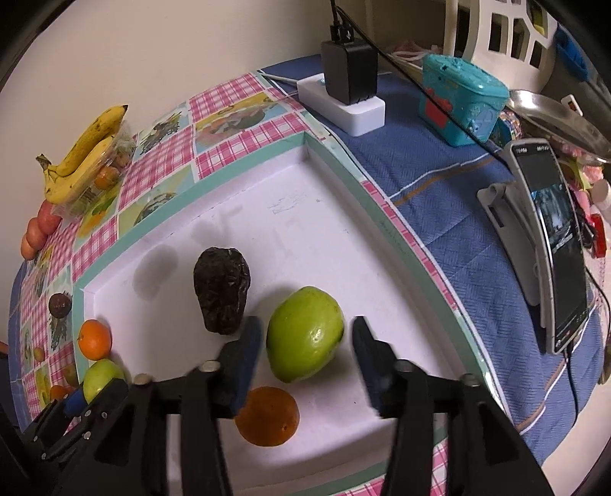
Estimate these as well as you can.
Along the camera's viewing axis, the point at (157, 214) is 16.7 cm out.
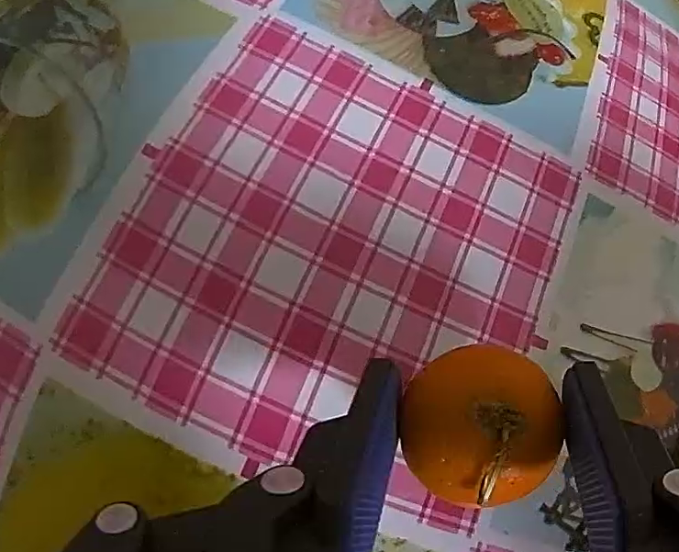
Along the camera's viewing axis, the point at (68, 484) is 12.3 cm out.
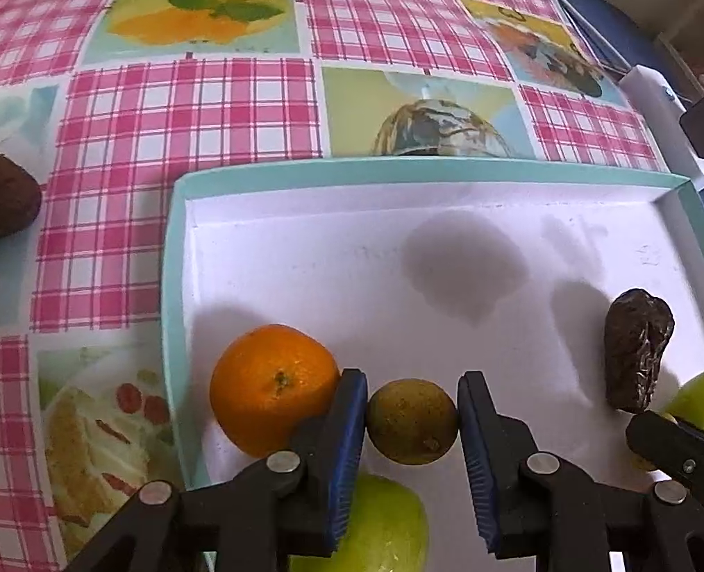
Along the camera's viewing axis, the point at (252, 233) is 15.2 cm out.
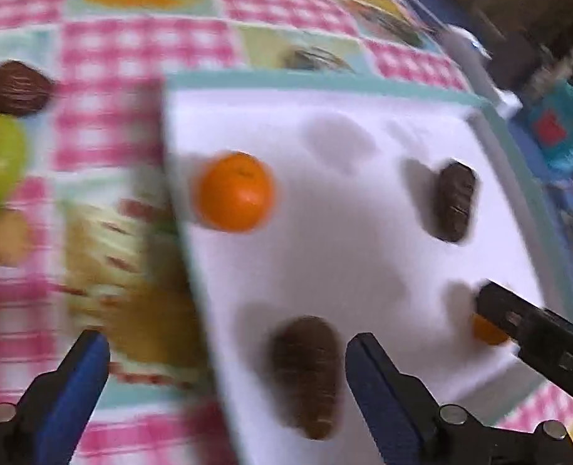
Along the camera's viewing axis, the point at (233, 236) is 18.9 cm out.
